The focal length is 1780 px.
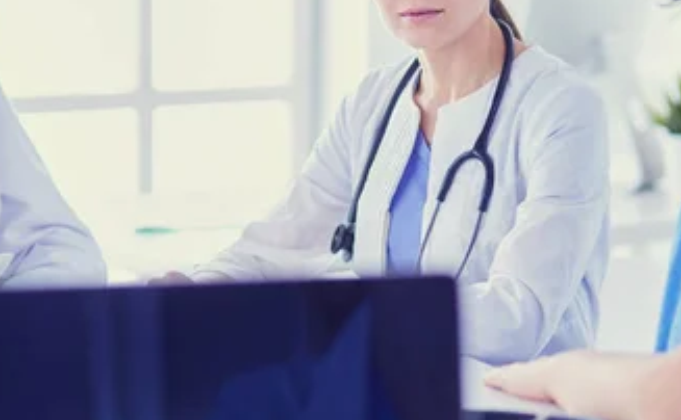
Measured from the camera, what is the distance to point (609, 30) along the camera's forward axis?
3697mm

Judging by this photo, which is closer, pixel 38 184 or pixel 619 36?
pixel 38 184

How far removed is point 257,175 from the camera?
177 inches

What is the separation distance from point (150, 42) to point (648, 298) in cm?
147

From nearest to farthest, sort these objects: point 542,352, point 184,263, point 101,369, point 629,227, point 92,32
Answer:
1. point 101,369
2. point 542,352
3. point 184,263
4. point 629,227
5. point 92,32

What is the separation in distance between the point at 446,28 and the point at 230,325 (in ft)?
4.87

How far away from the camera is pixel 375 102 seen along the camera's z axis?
2.67 m

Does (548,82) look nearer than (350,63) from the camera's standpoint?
Yes

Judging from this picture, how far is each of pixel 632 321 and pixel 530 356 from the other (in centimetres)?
125

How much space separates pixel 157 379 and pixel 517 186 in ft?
4.52

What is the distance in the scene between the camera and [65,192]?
4221mm

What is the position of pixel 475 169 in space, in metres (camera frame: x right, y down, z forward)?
(0.19, -0.06, 2.46)

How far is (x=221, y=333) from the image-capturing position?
3.65 feet

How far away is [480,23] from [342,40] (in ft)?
5.89

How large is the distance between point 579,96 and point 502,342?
41cm

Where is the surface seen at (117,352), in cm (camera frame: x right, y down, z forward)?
(-14, 9, 109)

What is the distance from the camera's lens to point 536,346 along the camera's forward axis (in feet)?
7.35

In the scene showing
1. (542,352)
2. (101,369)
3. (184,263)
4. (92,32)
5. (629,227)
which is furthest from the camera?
(92,32)

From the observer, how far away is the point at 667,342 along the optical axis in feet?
6.72

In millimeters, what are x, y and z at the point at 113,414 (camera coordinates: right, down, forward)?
(-141, 127, 1105)

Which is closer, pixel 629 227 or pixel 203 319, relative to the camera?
pixel 203 319

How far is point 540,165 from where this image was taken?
7.78ft

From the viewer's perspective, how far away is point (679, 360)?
162 cm
